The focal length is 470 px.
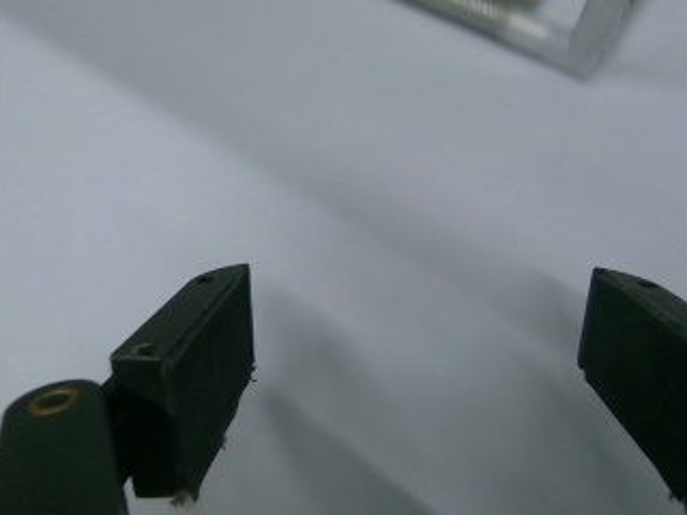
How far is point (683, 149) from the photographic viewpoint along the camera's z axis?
0.143m

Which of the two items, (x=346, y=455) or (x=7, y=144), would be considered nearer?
(x=346, y=455)

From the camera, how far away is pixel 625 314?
79 millimetres

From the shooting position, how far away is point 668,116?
0.149 meters

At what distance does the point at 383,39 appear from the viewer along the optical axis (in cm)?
17.4

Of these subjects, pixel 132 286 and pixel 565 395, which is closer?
pixel 565 395

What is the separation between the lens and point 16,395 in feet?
0.402

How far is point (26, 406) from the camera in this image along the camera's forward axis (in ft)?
0.203

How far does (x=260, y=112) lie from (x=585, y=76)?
0.113 m

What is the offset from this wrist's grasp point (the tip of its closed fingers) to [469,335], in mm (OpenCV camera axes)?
(18, 14, 10)

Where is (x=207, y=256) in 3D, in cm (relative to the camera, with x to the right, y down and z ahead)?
(-3.9, 0.0, 13.8)

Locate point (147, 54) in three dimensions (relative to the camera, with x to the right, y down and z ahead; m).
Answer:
(-0.073, -0.076, 0.178)

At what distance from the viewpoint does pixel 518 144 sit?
0.485 ft

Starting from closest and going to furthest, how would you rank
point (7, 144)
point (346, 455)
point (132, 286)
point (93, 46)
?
point (346, 455) < point (132, 286) < point (7, 144) < point (93, 46)

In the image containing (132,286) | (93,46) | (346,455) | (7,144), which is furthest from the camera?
(93,46)

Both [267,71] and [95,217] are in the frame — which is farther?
[267,71]

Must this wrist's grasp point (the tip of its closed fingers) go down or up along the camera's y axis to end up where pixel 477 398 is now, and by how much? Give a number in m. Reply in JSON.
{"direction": "down", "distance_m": 0.029}

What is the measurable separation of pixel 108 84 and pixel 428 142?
4.60 inches

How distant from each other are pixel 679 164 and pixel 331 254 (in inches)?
4.47

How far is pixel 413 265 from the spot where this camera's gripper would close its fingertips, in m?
0.021

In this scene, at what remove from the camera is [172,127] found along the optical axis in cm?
16.1

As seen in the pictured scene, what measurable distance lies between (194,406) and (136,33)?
16.7 cm

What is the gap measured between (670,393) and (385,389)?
6.4 centimetres

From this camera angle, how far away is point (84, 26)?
18.9 cm

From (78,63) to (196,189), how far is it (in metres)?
0.080

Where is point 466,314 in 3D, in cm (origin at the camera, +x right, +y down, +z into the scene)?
(3.3, 1.5, 12.4)

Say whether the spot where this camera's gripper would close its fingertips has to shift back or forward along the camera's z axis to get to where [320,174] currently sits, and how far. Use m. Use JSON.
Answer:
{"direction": "forward", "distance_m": 0.036}
